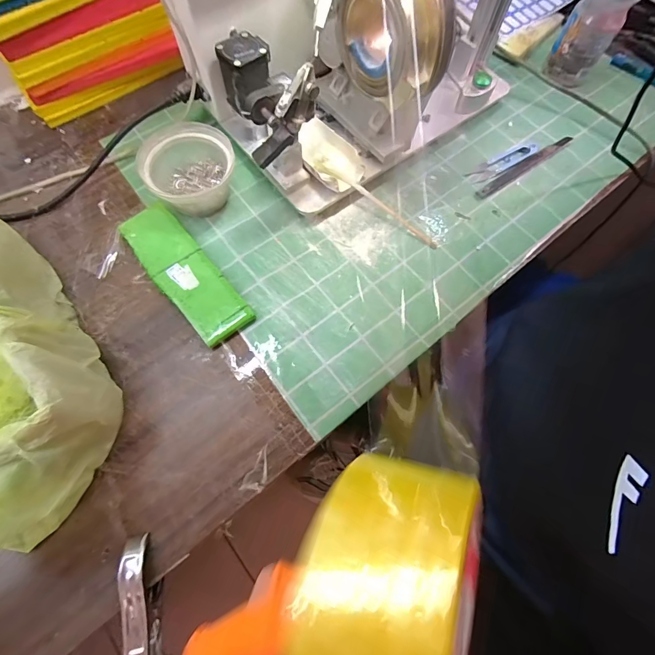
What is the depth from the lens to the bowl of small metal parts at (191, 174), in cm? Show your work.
Edges: (136, 165), (234, 165)
Physical size across the view ≈ 11.1 cm
Apparent size = 234 - 136 = 98 px
Focal length ≈ 360 px
Distance = focal length × physical size / apparent size = 360 × 11.1 / 98 = 40.8 cm
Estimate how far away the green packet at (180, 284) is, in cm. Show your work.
Edges: (135, 215), (234, 334)
Physical size across the view ≈ 16.6 cm
Apparent size = √((234 - 135)² + (334 - 215)²) = 155 px
Distance = focal length × physical size / apparent size = 360 × 16.6 / 155 = 38.6 cm
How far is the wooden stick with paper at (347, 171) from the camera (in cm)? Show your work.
Edges: (298, 132), (436, 244)
Physical size across the view ≈ 20.0 cm
Apparent size = √((436 - 298)² + (244 - 132)²) = 178 px
Distance = focal length × physical size / apparent size = 360 × 20.0 / 178 = 40.4 cm
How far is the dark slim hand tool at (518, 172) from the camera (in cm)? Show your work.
Edges: (476, 197), (569, 136)
Physical size across the view ≈ 14.0 cm
Apparent size = √((569 - 476)² + (197 - 136)²) = 111 px
Distance = focal length × physical size / apparent size = 360 × 14.0 / 111 = 45.4 cm
